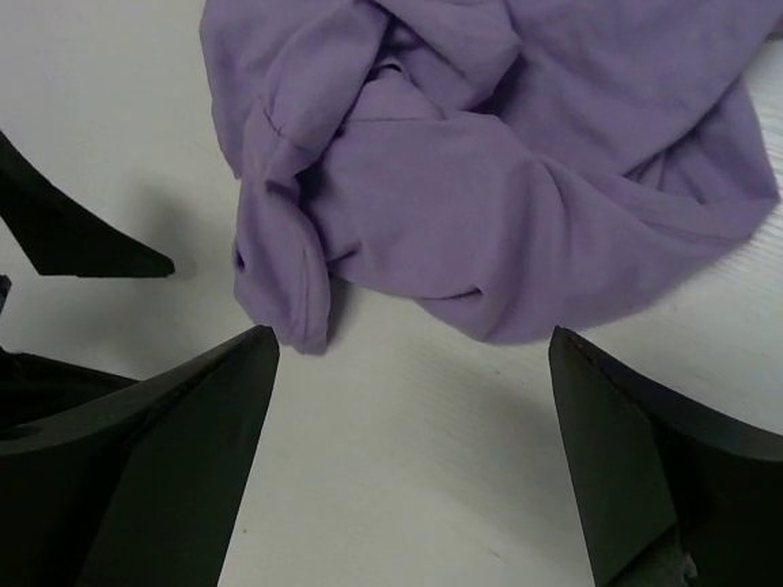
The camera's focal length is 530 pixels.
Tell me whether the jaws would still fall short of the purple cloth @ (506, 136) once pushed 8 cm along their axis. Yes.
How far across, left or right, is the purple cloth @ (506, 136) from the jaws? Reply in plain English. The sideways correction needed to align the end effector with the purple cloth @ (506, 136) is 35 mm to the right.
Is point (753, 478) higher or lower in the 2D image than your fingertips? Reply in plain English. Point (753, 478) is lower in the 2D image.
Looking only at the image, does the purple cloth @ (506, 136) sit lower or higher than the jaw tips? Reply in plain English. In the image, the purple cloth @ (506, 136) appears higher than the jaw tips.
